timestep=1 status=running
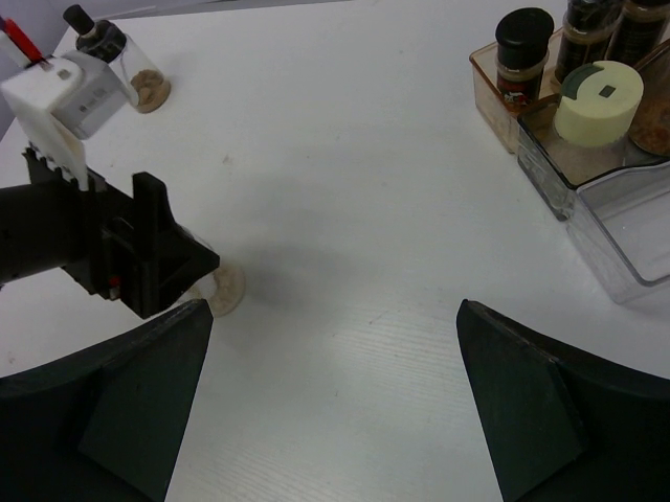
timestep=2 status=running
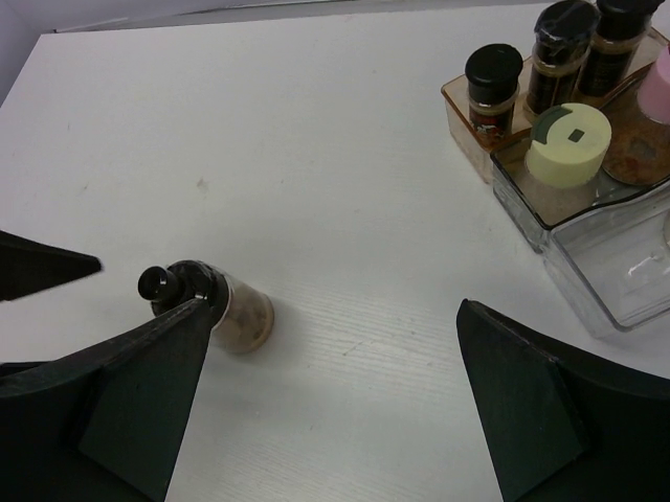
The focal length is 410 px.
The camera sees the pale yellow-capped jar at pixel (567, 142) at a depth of 0.26m.
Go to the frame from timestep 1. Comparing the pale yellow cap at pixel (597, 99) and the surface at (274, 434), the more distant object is the surface at (274, 434).
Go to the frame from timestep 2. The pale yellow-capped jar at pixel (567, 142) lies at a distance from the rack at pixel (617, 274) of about 0.13m.
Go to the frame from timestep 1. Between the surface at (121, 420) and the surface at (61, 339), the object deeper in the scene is the surface at (61, 339).
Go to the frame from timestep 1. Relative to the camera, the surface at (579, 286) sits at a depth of 0.32m.
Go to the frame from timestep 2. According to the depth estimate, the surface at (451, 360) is 0.34m from the camera.
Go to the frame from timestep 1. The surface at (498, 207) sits 0.37m from the camera.
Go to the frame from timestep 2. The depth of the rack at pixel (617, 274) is 0.32m.
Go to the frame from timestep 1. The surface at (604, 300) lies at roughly 0.32m from the camera.
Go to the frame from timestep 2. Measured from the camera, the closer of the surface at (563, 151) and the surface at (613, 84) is the surface at (563, 151).
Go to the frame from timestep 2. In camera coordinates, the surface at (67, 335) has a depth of 0.47m.
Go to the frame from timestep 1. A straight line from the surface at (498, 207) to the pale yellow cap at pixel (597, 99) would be 0.12m long.
